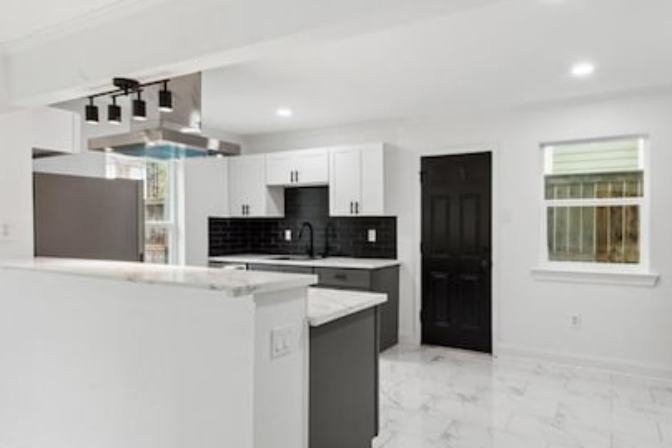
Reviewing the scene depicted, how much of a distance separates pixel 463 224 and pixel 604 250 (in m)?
1.36

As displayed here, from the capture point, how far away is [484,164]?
430cm

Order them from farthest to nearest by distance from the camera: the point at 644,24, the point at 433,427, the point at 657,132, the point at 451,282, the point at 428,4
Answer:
the point at 451,282
the point at 657,132
the point at 433,427
the point at 644,24
the point at 428,4

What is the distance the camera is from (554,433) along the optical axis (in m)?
2.62

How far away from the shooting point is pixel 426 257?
4.70m

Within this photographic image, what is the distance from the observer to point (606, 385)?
11.0 ft

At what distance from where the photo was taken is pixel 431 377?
3.76 m

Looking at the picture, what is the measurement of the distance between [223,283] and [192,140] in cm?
87

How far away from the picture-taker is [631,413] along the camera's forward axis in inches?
111

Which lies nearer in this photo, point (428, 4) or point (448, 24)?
point (428, 4)

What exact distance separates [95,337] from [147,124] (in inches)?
42.7

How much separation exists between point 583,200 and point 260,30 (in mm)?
3330

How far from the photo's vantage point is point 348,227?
532 cm

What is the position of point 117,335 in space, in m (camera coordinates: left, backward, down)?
(0.97, -2.22, 0.51)

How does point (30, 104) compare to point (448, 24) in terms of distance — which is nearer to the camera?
point (448, 24)

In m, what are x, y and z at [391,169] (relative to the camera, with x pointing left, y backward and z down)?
(-0.65, -4.85, -0.60)

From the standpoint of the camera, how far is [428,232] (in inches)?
184

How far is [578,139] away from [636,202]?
0.76m

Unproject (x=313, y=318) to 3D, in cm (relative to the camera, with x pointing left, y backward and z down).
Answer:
(8, -196, 41)

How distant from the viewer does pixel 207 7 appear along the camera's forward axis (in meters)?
2.09

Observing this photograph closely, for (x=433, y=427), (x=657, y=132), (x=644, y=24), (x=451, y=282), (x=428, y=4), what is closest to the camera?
(x=428, y=4)

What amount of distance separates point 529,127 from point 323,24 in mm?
3048
